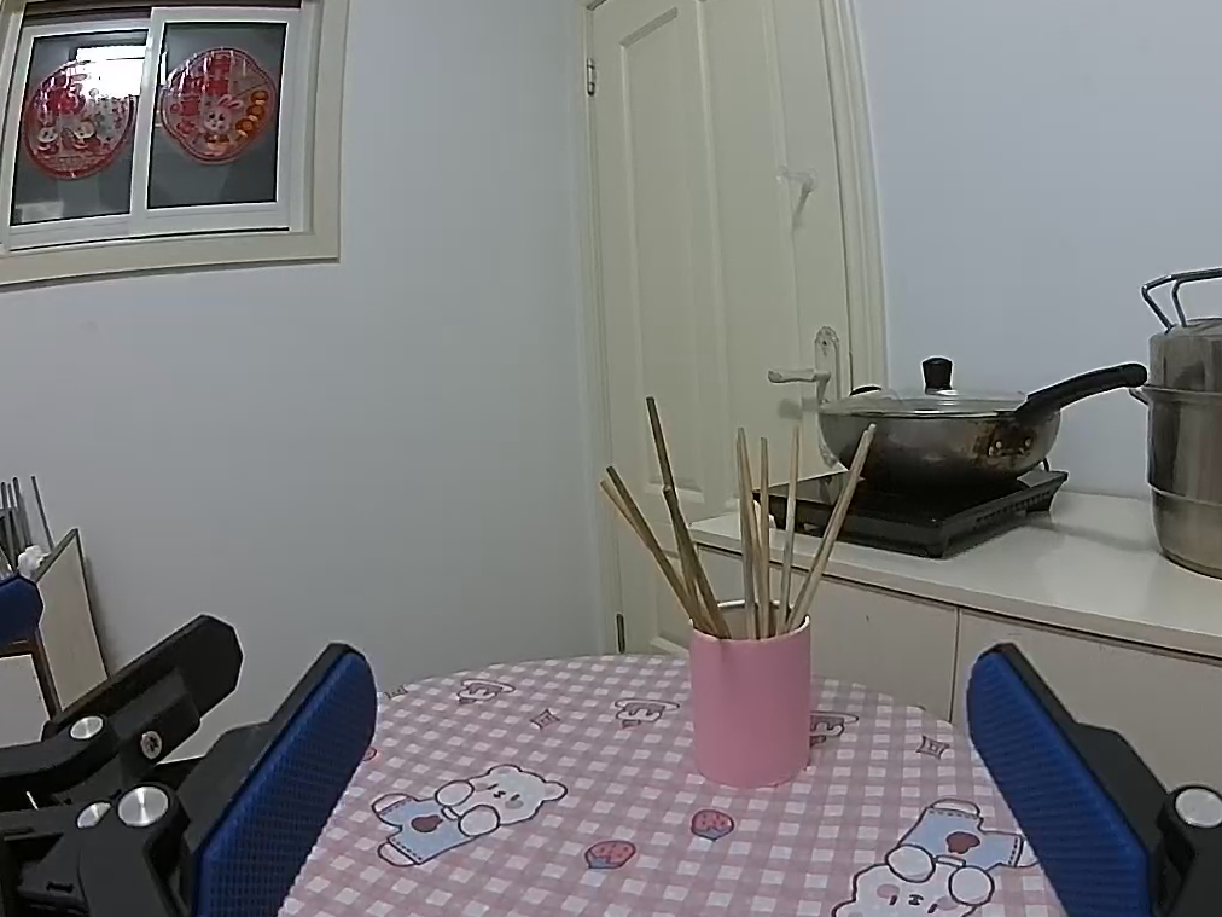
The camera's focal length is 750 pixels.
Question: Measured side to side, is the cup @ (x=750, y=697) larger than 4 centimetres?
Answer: yes

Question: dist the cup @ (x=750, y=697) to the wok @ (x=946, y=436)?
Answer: 44.2 centimetres

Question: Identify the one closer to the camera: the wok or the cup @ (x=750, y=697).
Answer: the cup

